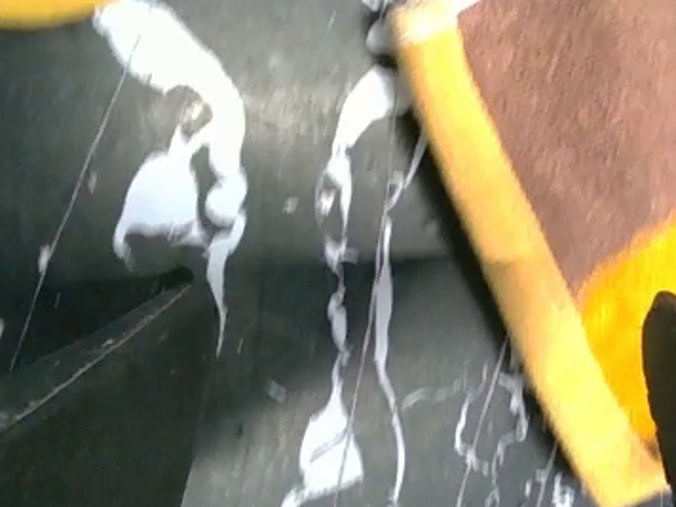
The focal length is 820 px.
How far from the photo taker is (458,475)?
182mm

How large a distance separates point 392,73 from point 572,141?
0.041 m

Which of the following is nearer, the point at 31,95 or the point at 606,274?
the point at 31,95

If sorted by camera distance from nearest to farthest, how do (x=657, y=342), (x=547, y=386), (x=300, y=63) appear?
(x=657, y=342) → (x=300, y=63) → (x=547, y=386)

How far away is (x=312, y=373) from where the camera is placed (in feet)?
0.545

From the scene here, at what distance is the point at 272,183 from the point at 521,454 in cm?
8.6

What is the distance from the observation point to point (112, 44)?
0.469 ft

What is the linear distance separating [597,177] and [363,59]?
0.055 m

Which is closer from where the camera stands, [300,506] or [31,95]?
[31,95]

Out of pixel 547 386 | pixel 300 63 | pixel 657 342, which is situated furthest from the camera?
pixel 547 386

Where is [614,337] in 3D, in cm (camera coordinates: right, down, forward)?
(6.1, 1.8, 17.6)

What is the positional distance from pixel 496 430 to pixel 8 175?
112 mm

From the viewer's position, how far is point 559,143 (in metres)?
0.166

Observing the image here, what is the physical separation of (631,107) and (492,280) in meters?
0.047

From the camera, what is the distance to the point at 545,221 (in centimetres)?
16.7

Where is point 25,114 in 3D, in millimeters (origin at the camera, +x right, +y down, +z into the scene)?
(-51, -23, 141)

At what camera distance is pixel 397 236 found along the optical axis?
16.7 centimetres

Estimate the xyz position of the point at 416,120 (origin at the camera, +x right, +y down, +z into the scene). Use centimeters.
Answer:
(1.6, -2.7, 16.3)

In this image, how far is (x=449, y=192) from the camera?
0.553 ft

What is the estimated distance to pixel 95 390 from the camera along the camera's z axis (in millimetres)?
105

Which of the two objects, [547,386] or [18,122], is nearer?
[18,122]

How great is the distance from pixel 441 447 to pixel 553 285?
0.141 ft

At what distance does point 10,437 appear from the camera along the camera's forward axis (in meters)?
0.089
